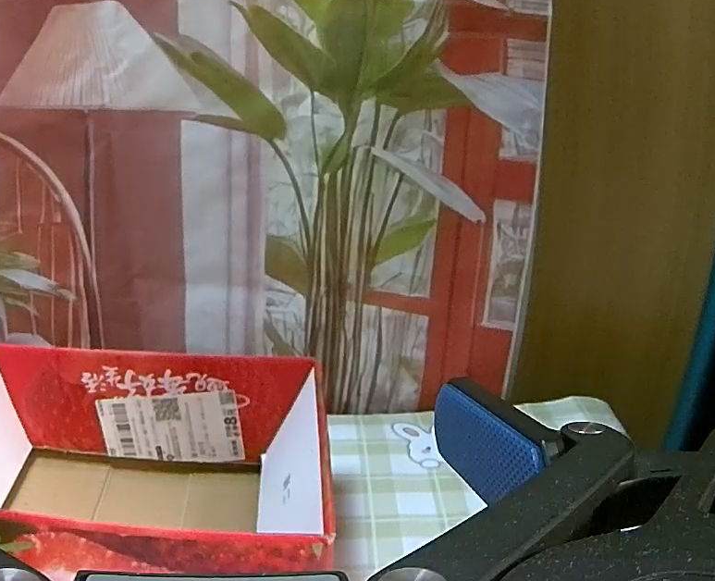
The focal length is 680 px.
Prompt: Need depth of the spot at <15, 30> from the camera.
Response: 0.680 m

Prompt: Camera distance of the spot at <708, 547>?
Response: 0.065 m

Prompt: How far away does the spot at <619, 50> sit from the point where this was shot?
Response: 0.700 m

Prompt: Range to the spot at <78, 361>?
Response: 0.597 m

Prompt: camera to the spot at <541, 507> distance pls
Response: 0.077 m

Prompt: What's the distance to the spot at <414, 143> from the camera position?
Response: 0.736 m

